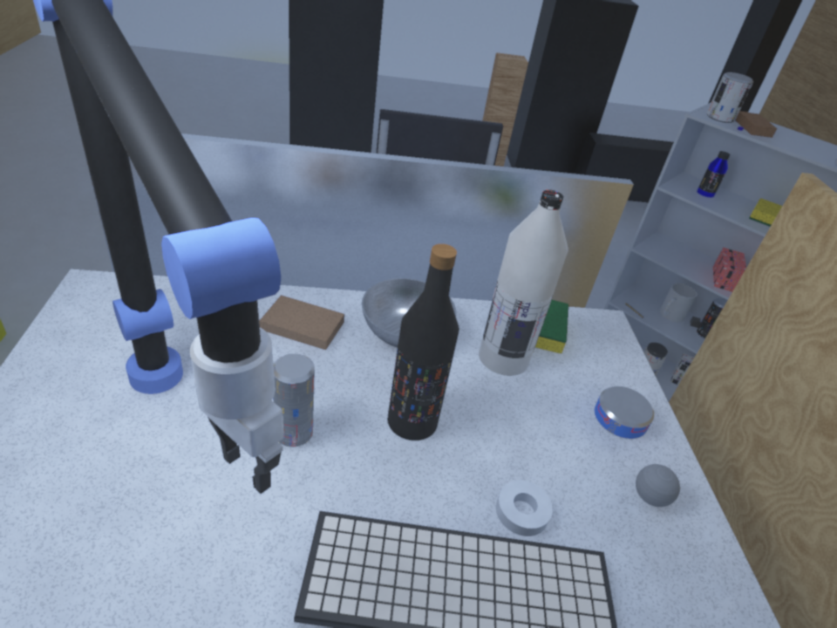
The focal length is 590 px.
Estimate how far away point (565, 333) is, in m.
1.030
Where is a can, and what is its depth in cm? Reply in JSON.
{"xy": [623, 412], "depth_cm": 89.5}
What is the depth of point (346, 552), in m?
0.684
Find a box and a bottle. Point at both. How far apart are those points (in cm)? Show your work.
Box: at (302, 322), depth ~ 98.1 cm
Bottle: at (425, 352), depth ~ 73.7 cm
Difference in the image plane ~ 20.4 cm
Depth difference = 98.1 - 73.7 = 24.4 cm
Straight-line distance = sqrt(difference in the image plane**2 + depth difference**2) = sqrt(20.4**2 + 24.4**2) = 31.8 cm
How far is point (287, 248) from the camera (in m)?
1.239
